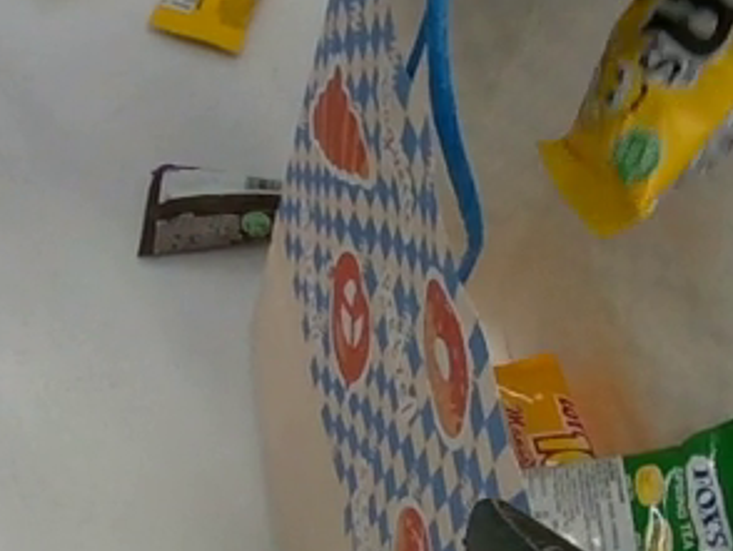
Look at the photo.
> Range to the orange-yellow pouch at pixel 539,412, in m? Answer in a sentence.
In camera coordinates, the orange-yellow pouch at pixel 539,412 has a depth of 0.489 meters.
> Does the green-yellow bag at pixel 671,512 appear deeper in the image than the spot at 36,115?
nope
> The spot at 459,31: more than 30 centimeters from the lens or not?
yep
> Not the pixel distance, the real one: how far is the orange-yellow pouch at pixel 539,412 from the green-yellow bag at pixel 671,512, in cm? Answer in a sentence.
Measured point to point, the orange-yellow pouch at pixel 539,412 and the green-yellow bag at pixel 671,512 are 9.1 centimeters apart.
